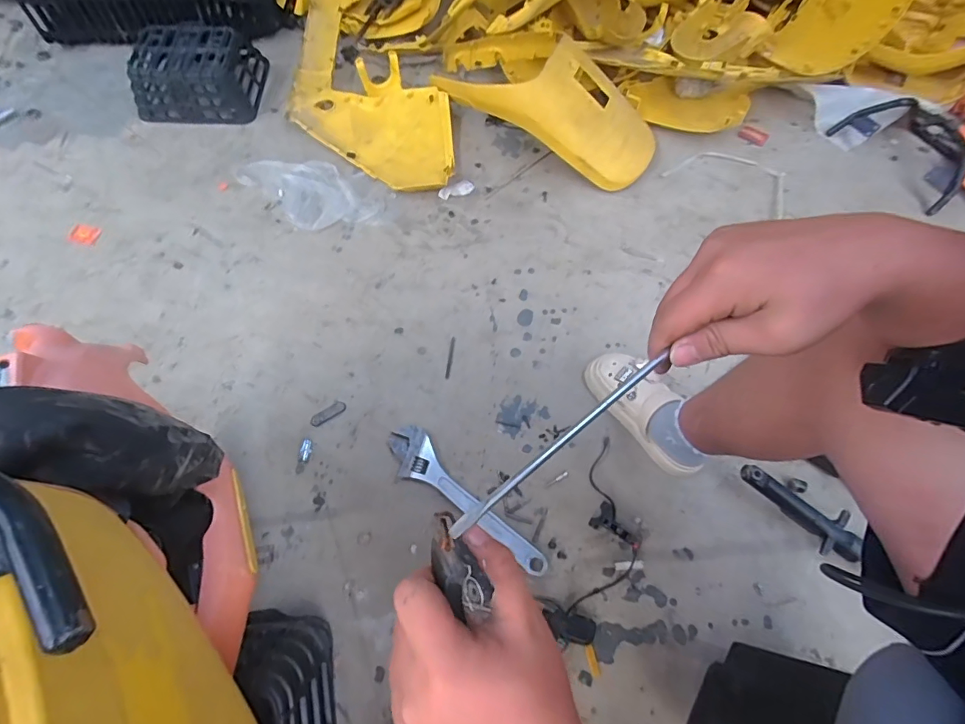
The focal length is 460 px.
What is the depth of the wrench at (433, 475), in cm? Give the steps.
Edge pixels: (395, 431), (535, 576)
True size across the line of sight: about 35.2 cm
Size in the image = sqrt((535 - 395)^2 + (576 - 431)^2) = 202 px
Distance = focal length * true size / size in the image = 460 * 35.2 / 202 = 80.2 cm
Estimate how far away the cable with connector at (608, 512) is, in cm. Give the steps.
Edge pixels: (604, 437), (577, 608)
True size across the line of sight: about 29.9 cm
Size in the image = sqrt((604 - 577)^2 + (608 - 437)^2) = 173 px
Distance = focal length * true size / size in the image = 460 * 29.9 / 173 = 79.5 cm
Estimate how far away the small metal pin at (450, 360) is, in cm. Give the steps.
Edge pixels: (453, 336), (446, 379)
True size across the line of sight: about 9.0 cm
Size in the image = sqrt((453 - 446)^2 + (379 - 336)^2) = 44 px
Distance = focal length * true size / size in the image = 460 * 9.0 / 44 = 94.1 cm
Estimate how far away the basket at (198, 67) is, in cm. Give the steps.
Edge pixels: (127, 72), (268, 72)
True size across the line of sight: about 37.3 cm
Size in the image = 268 - 127 = 141 px
Distance = focal length * true size / size in the image = 460 * 37.3 / 141 = 121.7 cm
